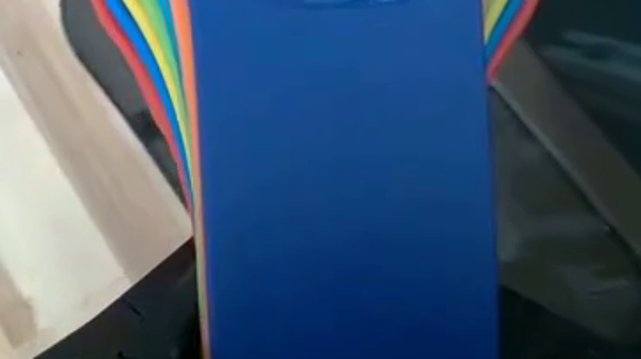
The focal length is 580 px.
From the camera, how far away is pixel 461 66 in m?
0.065

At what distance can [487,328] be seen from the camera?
0.068 m

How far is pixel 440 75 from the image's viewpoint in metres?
0.065

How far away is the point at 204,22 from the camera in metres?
0.062

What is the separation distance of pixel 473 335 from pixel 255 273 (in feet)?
0.085

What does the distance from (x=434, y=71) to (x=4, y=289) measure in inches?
7.57

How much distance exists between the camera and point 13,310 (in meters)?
0.197

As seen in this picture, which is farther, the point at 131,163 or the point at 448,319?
the point at 131,163

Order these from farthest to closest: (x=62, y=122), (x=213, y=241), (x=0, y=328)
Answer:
1. (x=62, y=122)
2. (x=0, y=328)
3. (x=213, y=241)

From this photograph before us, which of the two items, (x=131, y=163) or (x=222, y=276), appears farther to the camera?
(x=131, y=163)

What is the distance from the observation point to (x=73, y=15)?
0.739 feet

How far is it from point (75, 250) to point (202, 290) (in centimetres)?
16.0

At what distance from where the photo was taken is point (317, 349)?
2.57 inches

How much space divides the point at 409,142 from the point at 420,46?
0.035ft

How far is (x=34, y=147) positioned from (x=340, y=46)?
0.187 meters

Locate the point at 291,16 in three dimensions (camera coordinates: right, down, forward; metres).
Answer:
(-0.003, -0.018, 0.063)

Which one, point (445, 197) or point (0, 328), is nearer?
point (445, 197)

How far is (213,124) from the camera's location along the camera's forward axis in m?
0.063

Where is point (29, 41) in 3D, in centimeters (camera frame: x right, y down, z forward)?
(-12.0, -5.7, 22.2)

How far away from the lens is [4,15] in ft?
0.732

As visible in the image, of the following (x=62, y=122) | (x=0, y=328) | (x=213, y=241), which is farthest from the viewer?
(x=62, y=122)

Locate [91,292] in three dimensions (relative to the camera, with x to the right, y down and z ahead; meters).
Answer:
(-0.084, 0.041, 0.202)

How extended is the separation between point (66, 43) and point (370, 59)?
0.650 feet
